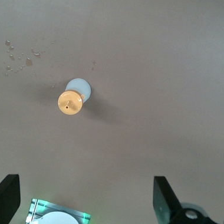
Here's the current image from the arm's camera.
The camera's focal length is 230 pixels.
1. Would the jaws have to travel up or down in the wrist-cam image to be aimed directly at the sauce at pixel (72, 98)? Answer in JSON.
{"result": "up"}
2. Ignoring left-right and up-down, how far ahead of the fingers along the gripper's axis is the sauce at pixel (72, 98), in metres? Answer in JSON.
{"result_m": 0.331}
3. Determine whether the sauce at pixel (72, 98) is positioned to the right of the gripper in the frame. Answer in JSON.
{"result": false}
